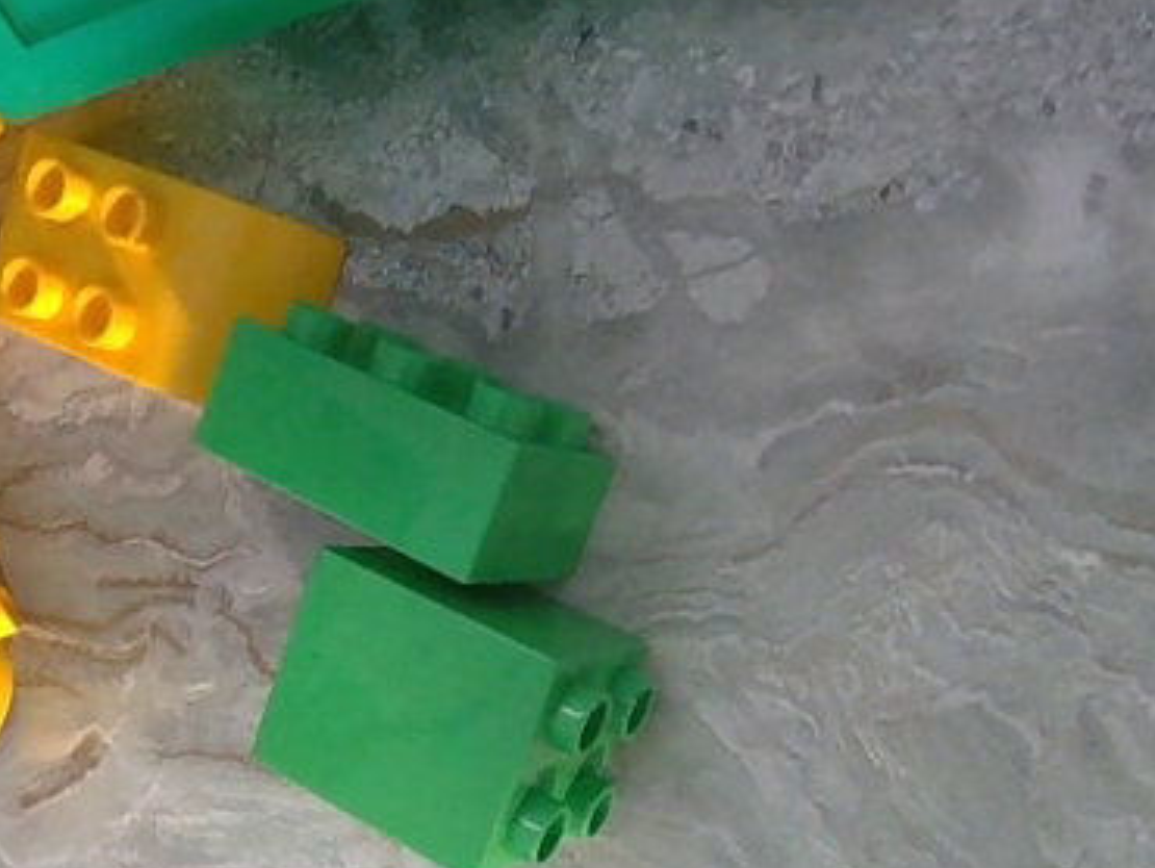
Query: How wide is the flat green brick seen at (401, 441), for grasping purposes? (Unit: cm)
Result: 2.6 centimetres
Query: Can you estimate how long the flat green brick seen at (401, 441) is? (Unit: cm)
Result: 5.6 centimetres
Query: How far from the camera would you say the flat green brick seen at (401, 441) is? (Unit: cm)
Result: 15.7 centimetres
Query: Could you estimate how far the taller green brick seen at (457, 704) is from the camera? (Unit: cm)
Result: 15.5 centimetres
